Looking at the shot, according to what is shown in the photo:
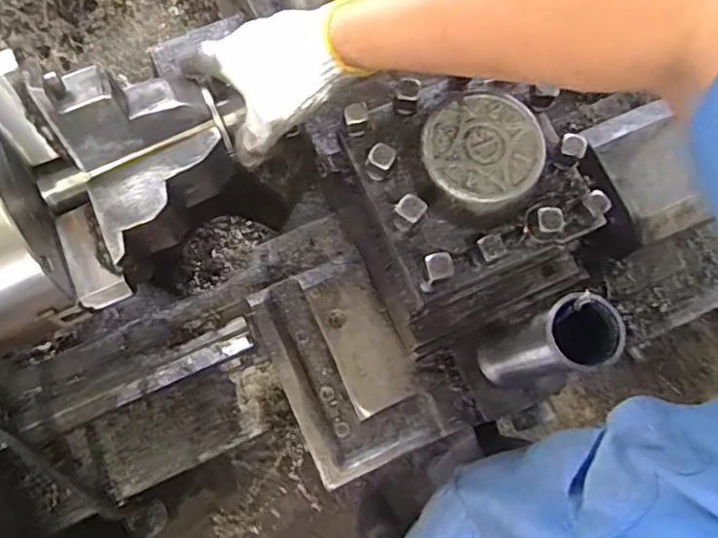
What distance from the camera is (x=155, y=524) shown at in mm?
734

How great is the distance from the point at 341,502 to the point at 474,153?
1.11 meters

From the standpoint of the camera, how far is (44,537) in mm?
614

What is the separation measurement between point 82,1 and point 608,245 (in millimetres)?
1497

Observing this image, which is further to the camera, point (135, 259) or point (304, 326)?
point (304, 326)

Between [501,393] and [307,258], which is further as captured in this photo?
[307,258]

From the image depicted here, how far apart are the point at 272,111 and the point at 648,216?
0.33 m

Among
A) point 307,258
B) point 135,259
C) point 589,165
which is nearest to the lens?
point 135,259

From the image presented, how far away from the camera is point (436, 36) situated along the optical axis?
36.2 centimetres

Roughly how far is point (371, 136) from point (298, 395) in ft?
0.85

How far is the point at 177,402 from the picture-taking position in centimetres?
63.9

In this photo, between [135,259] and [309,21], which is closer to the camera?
[309,21]

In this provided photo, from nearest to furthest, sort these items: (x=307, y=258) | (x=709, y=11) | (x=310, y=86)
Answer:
(x=709, y=11) → (x=310, y=86) → (x=307, y=258)

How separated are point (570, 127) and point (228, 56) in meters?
0.41

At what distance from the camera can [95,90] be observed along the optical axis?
432 mm

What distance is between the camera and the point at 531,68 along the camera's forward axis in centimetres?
34.6

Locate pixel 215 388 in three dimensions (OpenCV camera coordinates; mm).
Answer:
(-158, 131, 665)

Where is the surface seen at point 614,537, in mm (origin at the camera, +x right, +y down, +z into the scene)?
(116, 122, 276)

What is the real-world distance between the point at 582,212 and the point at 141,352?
42.6cm

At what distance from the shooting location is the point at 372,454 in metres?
0.56

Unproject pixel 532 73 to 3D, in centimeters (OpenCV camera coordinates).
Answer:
(10.0, -11.3, 34.8)

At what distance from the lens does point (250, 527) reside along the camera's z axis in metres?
1.32

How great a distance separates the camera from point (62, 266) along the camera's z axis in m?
0.44
